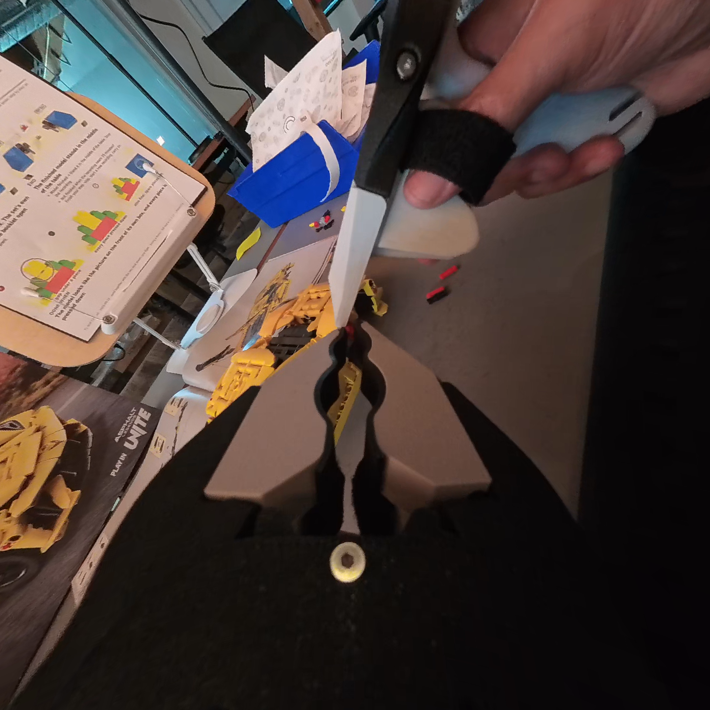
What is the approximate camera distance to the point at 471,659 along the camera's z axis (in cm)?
4.0

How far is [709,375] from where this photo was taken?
114 mm

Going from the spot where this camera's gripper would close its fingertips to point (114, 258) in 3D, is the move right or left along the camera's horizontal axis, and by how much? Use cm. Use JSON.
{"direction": "left", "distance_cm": 32.2}

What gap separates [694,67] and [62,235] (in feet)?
1.867

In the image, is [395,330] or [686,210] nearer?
[686,210]

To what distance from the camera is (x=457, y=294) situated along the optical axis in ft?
0.778

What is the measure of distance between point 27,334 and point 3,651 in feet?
1.125

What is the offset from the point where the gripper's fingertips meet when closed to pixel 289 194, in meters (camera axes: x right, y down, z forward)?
(-0.116, -0.269, 0.374)

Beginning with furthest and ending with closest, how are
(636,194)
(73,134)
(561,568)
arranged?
1. (73,134)
2. (636,194)
3. (561,568)

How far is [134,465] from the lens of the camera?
42.7 centimetres

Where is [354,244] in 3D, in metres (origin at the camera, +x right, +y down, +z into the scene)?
(0.000, -0.047, 0.126)

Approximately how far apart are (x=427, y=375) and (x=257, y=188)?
1.854 ft

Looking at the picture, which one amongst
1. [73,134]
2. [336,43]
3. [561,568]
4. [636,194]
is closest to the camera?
[561,568]

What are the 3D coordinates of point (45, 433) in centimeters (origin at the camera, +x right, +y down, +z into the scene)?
(-38.1, 9.7, 36.6)

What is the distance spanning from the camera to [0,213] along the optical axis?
359 mm

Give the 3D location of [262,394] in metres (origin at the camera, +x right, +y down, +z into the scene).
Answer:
(-0.028, 0.012, 0.092)

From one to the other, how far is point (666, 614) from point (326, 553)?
0.395 ft

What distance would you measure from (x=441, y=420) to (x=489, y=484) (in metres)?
0.020

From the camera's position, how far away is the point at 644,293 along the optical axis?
5.60 inches

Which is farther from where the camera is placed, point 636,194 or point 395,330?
point 395,330

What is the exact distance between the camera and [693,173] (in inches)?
6.13

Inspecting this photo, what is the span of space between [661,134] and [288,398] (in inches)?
10.46

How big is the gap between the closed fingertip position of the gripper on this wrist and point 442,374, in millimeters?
87

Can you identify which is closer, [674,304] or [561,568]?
[561,568]

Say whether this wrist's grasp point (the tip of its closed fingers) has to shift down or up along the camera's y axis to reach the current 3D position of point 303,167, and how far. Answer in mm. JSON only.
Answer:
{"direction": "up", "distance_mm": 277}

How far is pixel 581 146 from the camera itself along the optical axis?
5.13 inches

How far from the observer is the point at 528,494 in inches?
2.52
